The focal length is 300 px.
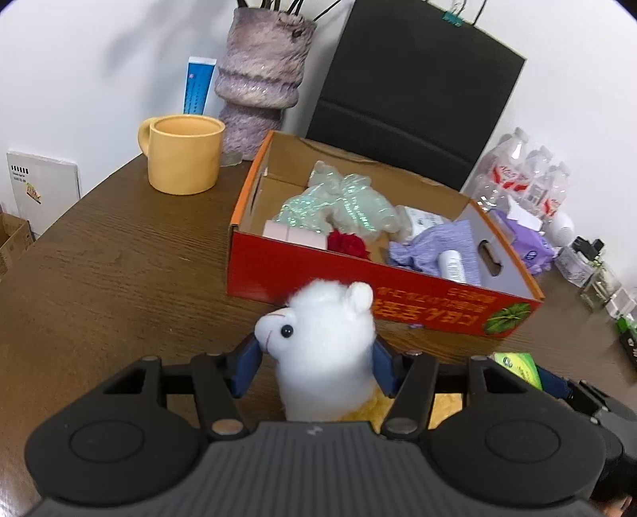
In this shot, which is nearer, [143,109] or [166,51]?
[166,51]

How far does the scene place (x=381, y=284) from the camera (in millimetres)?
232

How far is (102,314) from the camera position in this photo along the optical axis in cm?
18.9

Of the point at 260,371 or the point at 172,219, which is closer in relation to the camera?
the point at 260,371

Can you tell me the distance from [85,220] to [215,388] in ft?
0.972

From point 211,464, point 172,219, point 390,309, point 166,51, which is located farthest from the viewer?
point 166,51

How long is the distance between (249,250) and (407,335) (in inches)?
6.56

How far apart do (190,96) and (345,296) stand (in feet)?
1.421

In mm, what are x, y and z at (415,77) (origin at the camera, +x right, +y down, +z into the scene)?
(136, -259, 328)

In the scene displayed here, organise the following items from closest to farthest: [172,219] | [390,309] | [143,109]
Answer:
1. [390,309]
2. [172,219]
3. [143,109]

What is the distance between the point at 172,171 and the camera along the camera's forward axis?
0.305m

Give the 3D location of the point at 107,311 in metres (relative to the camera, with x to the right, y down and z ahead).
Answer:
(-0.165, 0.035, 0.193)

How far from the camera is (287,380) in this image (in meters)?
0.132

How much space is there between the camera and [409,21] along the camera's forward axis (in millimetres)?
277

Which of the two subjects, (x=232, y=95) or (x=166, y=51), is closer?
(x=232, y=95)

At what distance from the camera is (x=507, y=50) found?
26.8 centimetres

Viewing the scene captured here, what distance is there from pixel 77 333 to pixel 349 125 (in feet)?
1.320

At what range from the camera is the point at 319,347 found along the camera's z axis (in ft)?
0.424

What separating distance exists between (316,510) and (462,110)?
45.7cm

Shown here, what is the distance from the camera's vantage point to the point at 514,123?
43.6 centimetres

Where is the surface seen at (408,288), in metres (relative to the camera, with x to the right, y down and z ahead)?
(0.077, 0.017, 0.235)

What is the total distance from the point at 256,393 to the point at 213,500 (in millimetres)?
163

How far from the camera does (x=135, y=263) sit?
0.775 ft
